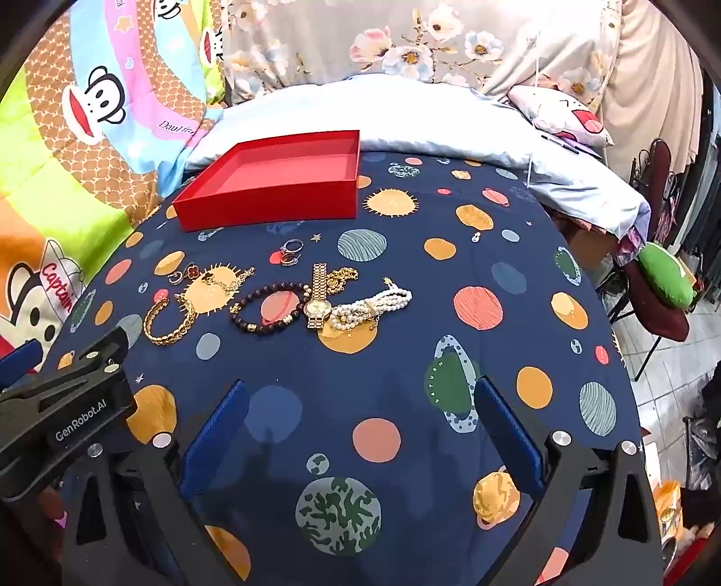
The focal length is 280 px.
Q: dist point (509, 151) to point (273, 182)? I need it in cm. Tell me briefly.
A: roughly 45.5 centimeters
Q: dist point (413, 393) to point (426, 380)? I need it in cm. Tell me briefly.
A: Around 1.4 centimeters.
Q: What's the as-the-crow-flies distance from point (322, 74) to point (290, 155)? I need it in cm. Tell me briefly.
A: approx 85.4 centimeters
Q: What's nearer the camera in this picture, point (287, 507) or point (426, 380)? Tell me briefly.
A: Pretty sure it's point (287, 507).
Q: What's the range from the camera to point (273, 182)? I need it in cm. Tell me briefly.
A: Maybe 39.7 centimeters.
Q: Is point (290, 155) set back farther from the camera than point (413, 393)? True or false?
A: true
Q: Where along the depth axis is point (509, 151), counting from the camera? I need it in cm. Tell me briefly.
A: Maybe 44.5 centimeters.
